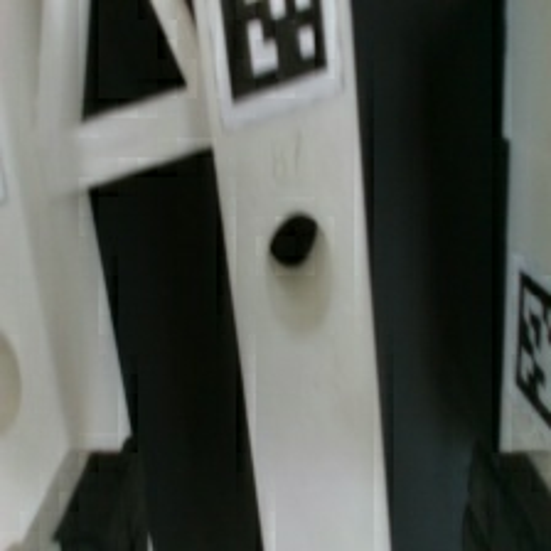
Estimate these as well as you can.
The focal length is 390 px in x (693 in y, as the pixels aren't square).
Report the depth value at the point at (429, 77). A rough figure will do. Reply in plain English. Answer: About 0.11 meters.
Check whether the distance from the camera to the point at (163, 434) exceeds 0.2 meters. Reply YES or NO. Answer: NO
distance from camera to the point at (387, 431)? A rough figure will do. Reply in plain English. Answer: I'd estimate 0.12 meters.
